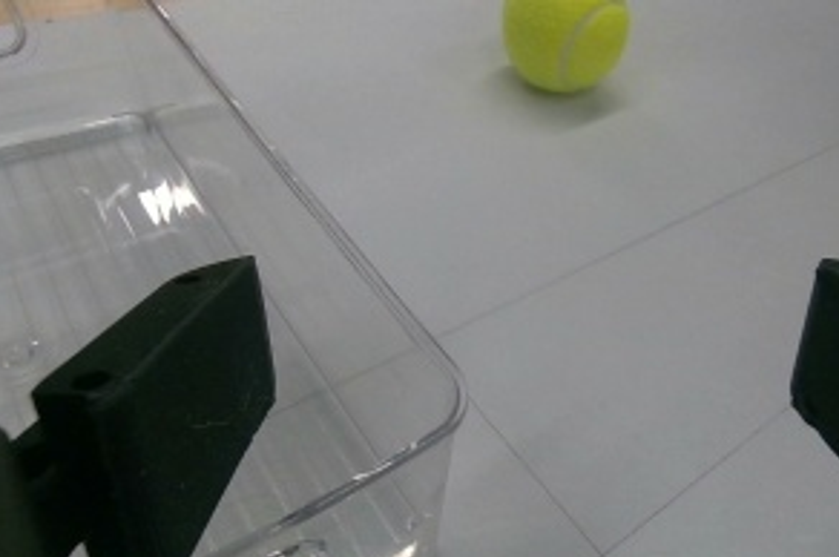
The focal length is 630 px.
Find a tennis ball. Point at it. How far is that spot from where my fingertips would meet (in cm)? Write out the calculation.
Where the fingertips would meet: at (521, 317), depth ≈ 10.8 cm
Tennis ball: at (564, 35), depth ≈ 30.3 cm
Forward = object depth - fingertip depth = 30.3 - 10.8 = 19.5 cm
Right of the fingertips ≈ 2.9 cm
Down from the fingertips ≈ -14.6 cm
Distance = √(forward² + right² + down²) = √(19.5² + 2.9² + (-14.6)²) = 24.5 cm
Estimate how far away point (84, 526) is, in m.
0.068
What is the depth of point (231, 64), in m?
0.326
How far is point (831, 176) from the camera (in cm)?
32.9
